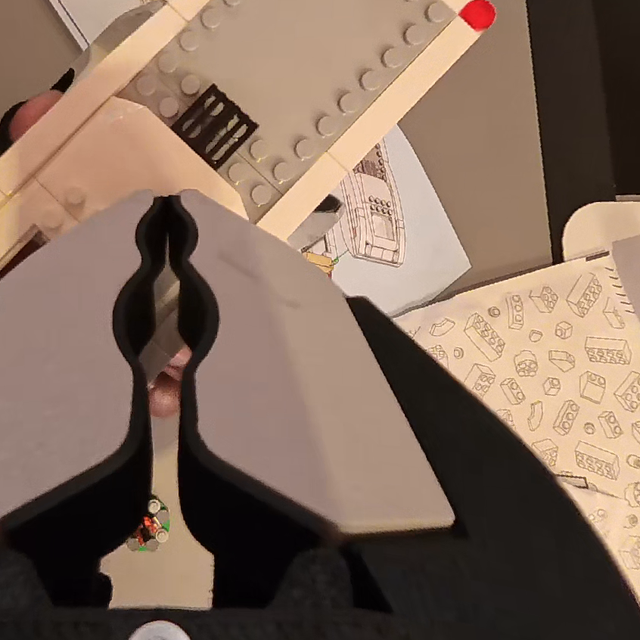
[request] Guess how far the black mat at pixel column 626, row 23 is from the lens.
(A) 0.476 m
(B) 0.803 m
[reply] A
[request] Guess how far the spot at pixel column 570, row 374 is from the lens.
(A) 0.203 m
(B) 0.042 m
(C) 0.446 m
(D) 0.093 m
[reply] C
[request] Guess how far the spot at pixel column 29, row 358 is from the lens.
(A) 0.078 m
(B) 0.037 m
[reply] A
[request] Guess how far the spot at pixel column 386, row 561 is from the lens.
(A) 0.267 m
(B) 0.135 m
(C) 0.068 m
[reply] C
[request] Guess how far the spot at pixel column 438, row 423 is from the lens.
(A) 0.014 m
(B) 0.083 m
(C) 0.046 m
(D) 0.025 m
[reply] B
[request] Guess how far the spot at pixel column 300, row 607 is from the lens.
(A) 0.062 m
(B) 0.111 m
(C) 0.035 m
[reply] A
